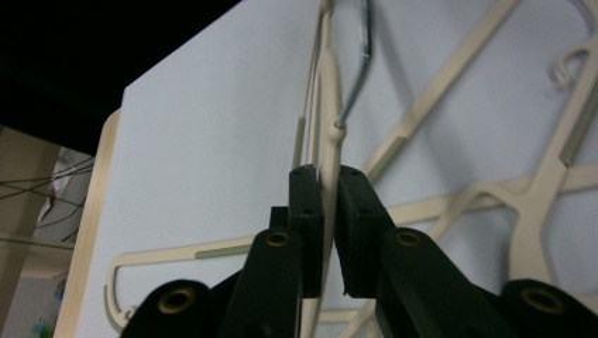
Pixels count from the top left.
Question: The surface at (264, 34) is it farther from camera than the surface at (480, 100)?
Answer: yes

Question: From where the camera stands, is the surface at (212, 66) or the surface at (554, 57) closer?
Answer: surface at (554, 57)

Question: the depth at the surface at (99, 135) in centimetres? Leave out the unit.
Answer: 126.2

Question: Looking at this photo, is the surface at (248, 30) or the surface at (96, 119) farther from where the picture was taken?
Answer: surface at (96, 119)

